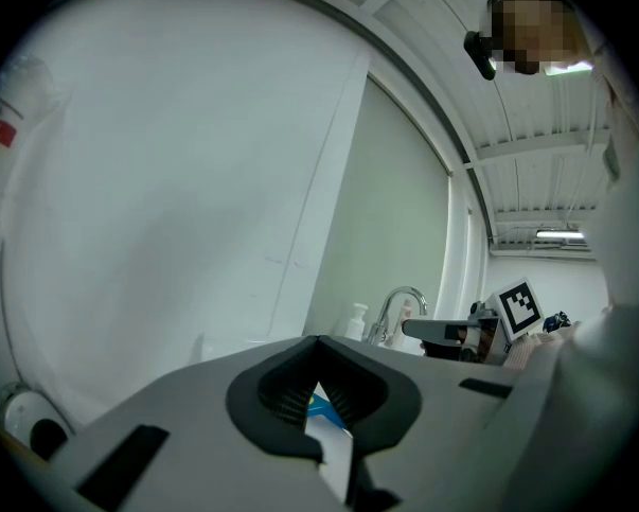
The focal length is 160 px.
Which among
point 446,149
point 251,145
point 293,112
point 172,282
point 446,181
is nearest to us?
point 172,282

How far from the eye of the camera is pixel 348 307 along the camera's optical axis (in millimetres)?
673

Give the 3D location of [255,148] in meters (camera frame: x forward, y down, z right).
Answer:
(0.336, -0.264, -0.154)

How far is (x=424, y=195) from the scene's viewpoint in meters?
1.061

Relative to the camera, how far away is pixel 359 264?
700 millimetres

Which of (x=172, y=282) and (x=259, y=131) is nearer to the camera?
(x=172, y=282)

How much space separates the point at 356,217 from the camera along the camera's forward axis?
0.682 metres

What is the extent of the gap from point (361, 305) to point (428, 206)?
3.740 ft

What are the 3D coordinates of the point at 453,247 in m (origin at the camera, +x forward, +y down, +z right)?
(1.356, -0.093, 1.351)

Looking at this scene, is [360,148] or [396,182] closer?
[360,148]

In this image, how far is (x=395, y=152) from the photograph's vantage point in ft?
2.829

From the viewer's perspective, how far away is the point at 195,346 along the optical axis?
0.275m

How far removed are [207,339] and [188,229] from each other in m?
0.236

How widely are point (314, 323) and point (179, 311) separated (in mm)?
450

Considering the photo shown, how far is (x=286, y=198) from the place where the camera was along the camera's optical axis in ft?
1.255

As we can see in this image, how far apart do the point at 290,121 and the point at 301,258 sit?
39.3 cm

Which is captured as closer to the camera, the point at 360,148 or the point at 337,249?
the point at 337,249

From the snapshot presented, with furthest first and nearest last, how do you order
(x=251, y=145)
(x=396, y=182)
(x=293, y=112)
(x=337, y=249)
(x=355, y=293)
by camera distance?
(x=396, y=182) > (x=355, y=293) > (x=337, y=249) > (x=293, y=112) > (x=251, y=145)

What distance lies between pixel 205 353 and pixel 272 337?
16.8 cm

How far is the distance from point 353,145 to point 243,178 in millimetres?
594

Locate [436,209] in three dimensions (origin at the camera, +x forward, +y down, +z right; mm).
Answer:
(1195, -410, 1013)

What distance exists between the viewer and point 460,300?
1.201 meters

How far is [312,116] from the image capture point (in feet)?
1.338
